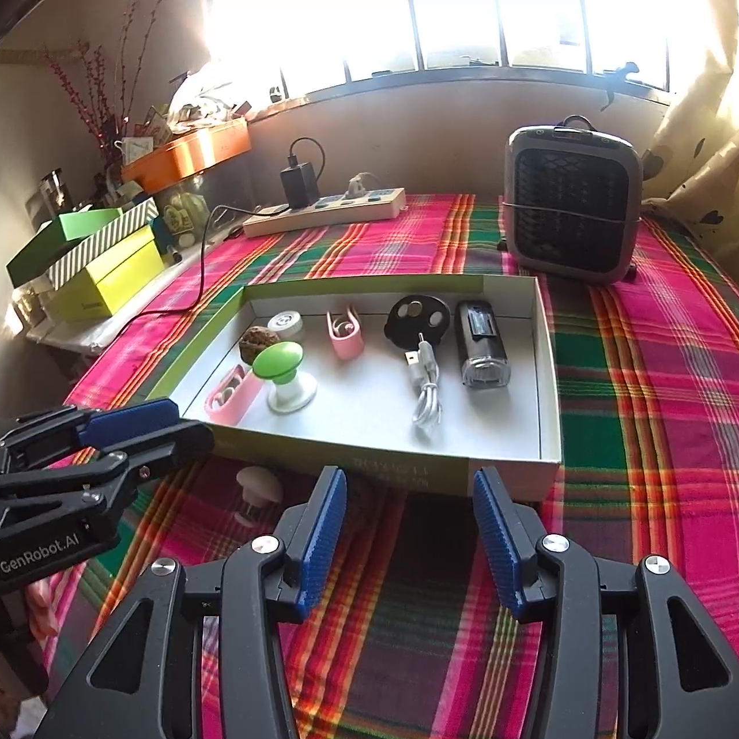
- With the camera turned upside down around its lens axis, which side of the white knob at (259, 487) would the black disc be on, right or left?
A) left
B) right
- A)
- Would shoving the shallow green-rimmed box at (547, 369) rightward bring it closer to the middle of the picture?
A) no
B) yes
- A)
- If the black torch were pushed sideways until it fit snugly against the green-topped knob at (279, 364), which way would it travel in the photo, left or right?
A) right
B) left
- B)
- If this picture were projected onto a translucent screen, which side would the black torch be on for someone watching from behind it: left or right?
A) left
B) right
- A)
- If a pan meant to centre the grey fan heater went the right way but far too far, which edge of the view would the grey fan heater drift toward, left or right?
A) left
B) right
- A)
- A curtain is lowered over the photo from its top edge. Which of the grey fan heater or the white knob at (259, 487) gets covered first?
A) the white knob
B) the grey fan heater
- B)
